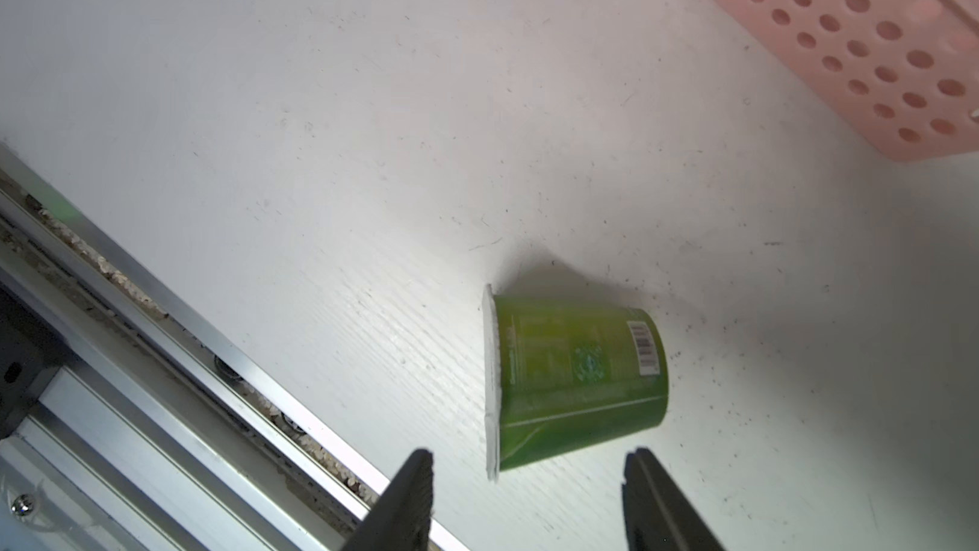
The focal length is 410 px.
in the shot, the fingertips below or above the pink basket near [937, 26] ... below
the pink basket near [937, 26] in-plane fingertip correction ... 0.14 m right and 0.09 m up
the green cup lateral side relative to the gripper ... right
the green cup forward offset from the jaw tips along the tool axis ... 0.05 m
